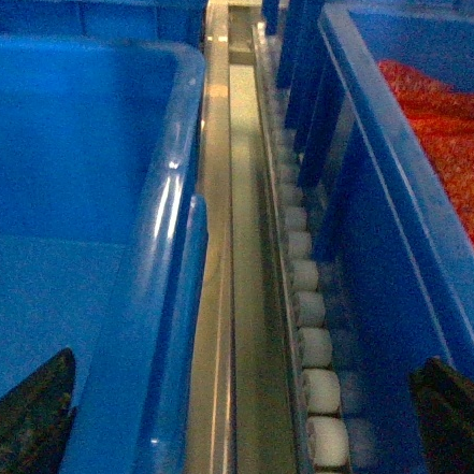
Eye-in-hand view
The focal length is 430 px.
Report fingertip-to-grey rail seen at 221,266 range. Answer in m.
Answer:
That's about 0.233 metres.
